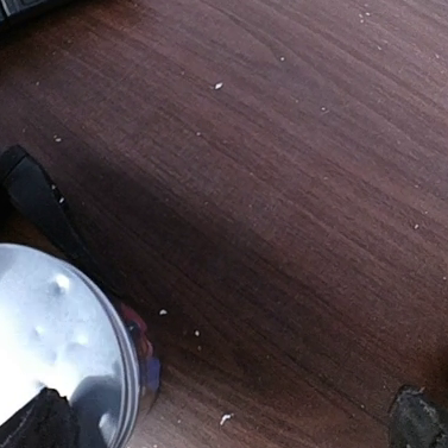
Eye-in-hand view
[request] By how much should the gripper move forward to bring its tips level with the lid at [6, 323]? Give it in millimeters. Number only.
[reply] 19
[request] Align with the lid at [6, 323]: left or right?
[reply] left
